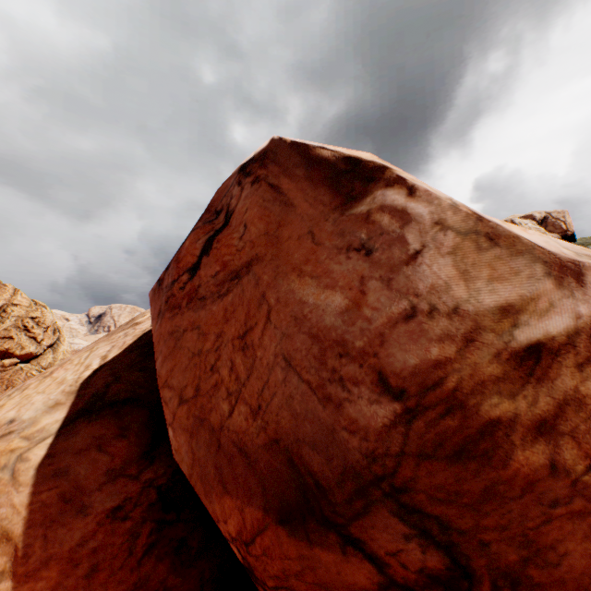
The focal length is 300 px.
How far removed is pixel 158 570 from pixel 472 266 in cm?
1026

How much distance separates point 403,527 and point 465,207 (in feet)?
14.8

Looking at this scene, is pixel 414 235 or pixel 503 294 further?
pixel 414 235

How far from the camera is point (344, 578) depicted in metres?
4.41

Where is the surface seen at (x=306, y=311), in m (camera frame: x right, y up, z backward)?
(0.18, -0.27, -4.97)

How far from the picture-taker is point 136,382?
9156mm

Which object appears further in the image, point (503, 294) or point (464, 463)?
point (503, 294)

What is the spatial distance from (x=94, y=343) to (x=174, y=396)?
9.58m

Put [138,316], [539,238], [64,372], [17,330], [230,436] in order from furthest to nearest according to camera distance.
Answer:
1. [17,330]
2. [138,316]
3. [64,372]
4. [230,436]
5. [539,238]

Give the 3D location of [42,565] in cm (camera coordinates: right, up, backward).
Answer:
(-595, -634, -693)

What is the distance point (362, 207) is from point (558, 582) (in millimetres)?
5460

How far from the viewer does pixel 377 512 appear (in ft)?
12.7

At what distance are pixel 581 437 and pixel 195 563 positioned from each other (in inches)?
382

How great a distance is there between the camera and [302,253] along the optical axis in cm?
546

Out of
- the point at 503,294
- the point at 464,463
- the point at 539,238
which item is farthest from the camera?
the point at 539,238

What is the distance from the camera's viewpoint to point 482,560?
3.69 m

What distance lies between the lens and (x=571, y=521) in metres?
3.42

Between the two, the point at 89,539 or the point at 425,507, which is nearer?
the point at 425,507

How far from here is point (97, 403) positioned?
8.67 meters

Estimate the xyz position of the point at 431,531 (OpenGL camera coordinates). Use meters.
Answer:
(1.72, -2.98, -3.73)

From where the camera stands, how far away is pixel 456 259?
4.16m

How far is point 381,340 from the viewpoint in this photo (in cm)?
417

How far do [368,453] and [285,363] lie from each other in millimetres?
1823
